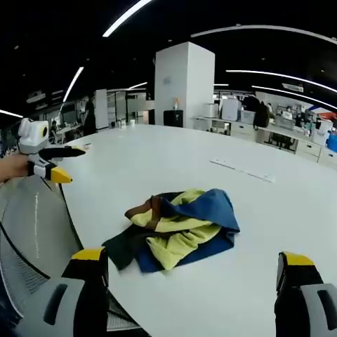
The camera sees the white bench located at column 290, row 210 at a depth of 30.1 cm.
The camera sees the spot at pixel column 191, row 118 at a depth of 292.4 cm.
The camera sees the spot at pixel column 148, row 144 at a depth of 94.0 cm.
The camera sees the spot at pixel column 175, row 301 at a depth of 15.5 cm.
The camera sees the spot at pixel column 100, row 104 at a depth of 543.0 cm.
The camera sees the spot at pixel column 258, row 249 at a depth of 22.0 cm.
